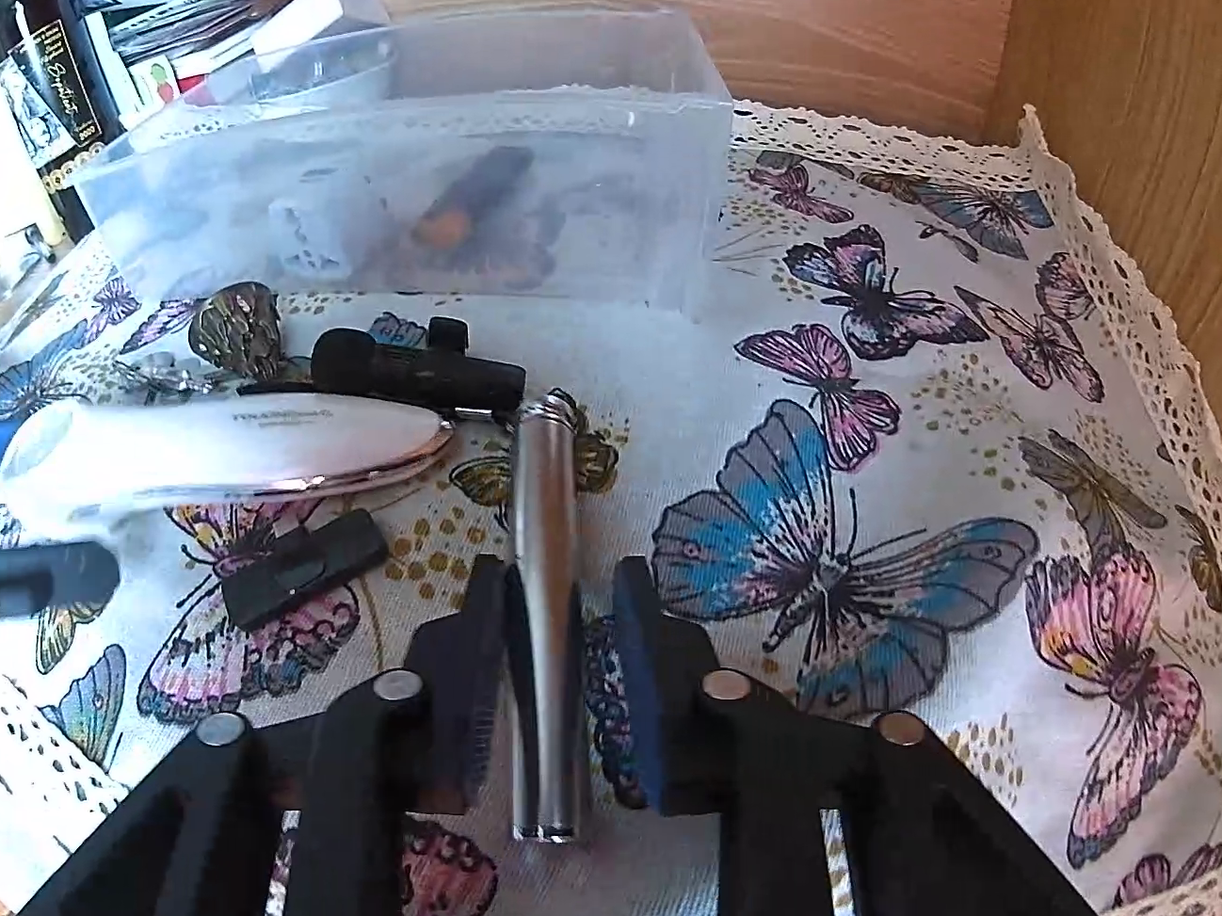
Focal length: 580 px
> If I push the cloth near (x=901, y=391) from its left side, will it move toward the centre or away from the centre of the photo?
away from the centre
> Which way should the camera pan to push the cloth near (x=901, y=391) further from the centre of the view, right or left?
left
